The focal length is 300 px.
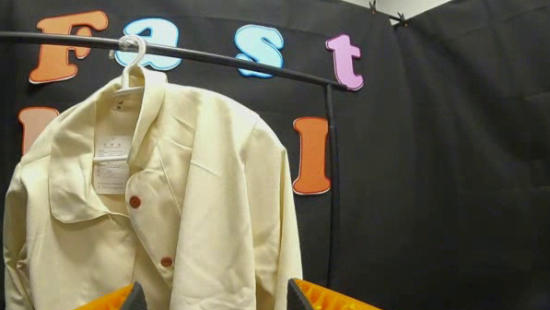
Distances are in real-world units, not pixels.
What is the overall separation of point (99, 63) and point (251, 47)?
584mm

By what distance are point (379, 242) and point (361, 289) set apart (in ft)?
0.836

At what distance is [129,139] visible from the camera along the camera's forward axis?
381 millimetres

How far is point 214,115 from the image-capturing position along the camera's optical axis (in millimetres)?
347

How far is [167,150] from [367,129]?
1103mm

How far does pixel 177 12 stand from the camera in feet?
3.241

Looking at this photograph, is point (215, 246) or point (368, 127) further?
point (368, 127)

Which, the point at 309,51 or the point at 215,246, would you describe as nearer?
the point at 215,246

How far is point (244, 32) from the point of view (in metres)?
1.084

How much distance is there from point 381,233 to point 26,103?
1.560 m

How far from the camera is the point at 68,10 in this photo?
78.7cm

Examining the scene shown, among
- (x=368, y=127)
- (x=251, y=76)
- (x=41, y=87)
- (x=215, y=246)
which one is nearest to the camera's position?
(x=215, y=246)

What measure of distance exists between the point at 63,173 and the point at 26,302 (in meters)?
0.282

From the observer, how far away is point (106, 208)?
0.363 m

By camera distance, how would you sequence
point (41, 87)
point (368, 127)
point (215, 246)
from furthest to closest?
point (368, 127) > point (41, 87) > point (215, 246)

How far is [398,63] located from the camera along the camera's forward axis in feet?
4.795

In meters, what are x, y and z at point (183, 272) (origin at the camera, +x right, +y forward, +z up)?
(-0.101, 0.311, -0.160)

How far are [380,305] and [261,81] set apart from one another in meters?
1.309

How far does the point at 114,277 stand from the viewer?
1.145 ft

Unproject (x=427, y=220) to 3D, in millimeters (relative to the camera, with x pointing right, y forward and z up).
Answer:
(797, 1324, -367)

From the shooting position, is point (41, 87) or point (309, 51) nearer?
point (41, 87)

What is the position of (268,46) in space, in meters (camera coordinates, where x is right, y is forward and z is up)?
(-0.010, 1.120, 0.493)

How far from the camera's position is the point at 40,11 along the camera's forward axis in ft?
2.378
